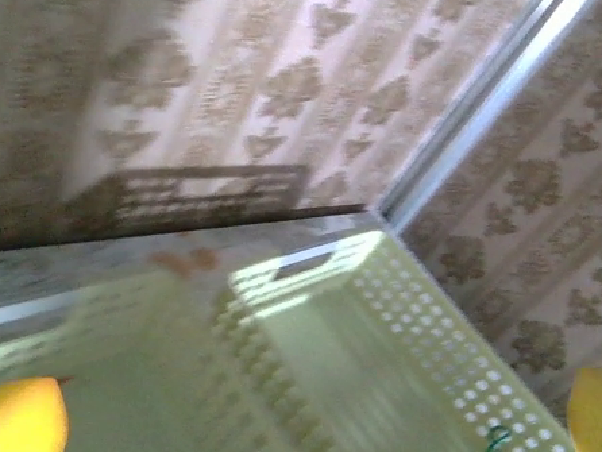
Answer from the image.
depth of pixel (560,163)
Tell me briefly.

Maybe 597 millimetres.

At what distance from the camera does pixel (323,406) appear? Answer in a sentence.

Its depth is about 439 millimetres.

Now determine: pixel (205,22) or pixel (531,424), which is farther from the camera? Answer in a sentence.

Pixel (531,424) is more distant.

